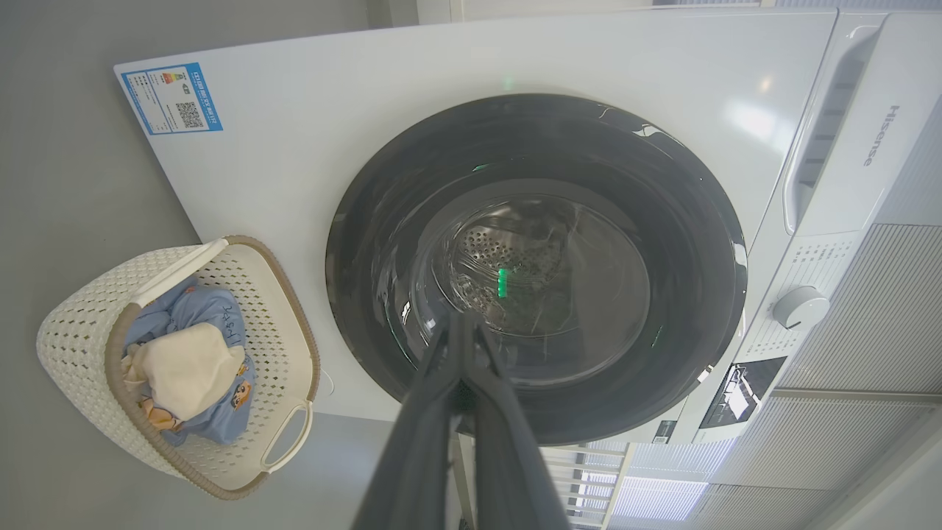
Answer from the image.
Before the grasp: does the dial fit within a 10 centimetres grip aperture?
yes
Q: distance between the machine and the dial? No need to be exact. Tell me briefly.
The real-world distance between the machine and the dial is approximately 58 centimetres.
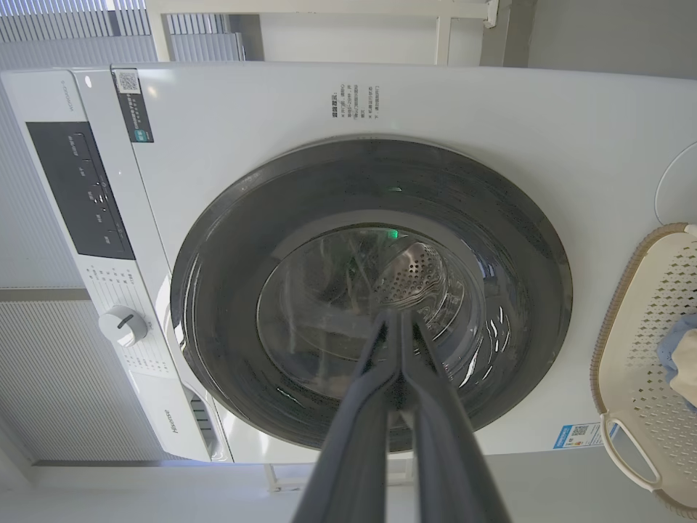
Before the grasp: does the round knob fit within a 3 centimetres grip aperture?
no
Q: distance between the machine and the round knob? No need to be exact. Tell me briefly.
The real-world distance between the machine and the round knob is approximately 58 centimetres.
